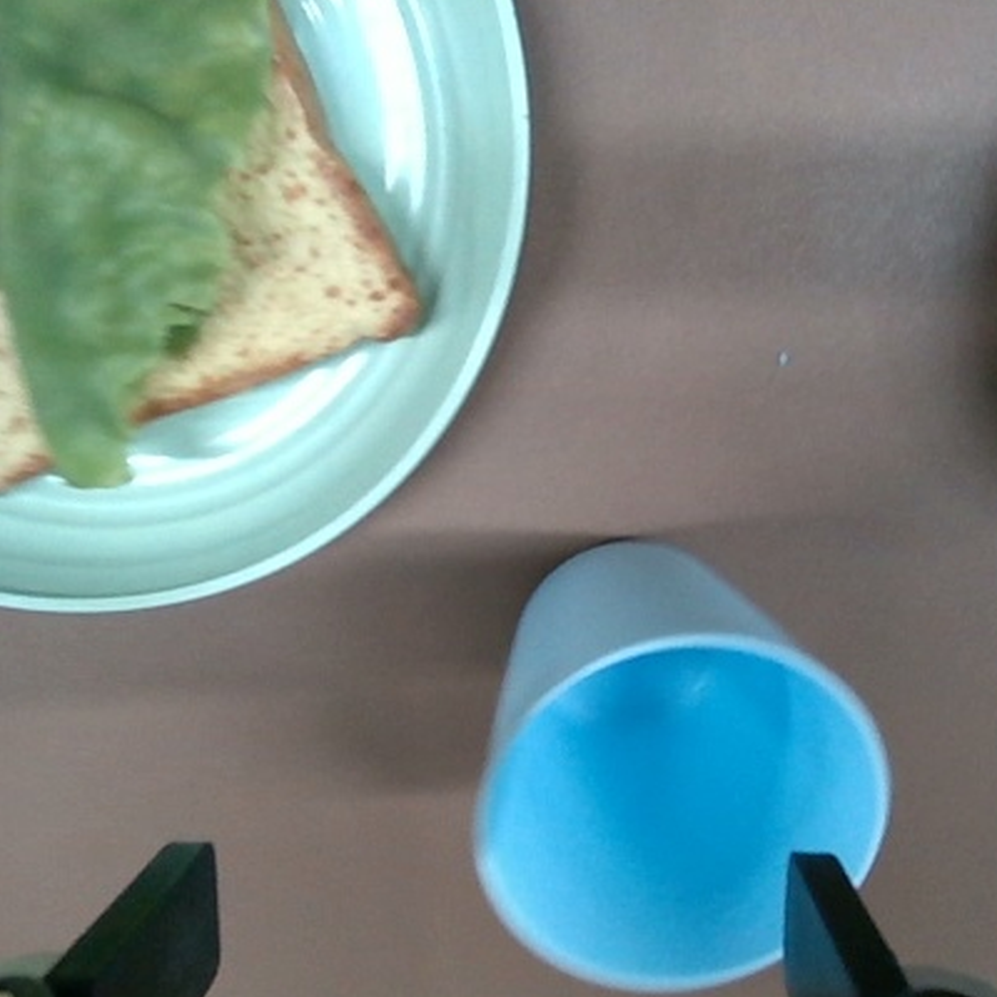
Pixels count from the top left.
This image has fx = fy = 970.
**The plate @ [248, 482] stays put; if you carried the cup there, would you move it right or left across the image?**
Left.

**With respect to the picture, does the cup head down or up to reach the plate @ [248, 482]?**
Up.

